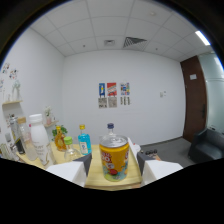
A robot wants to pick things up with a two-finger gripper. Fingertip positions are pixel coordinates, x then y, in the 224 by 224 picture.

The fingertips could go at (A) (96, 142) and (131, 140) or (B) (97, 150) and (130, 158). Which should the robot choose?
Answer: B

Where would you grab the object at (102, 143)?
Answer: [[94, 153], [133, 151]]

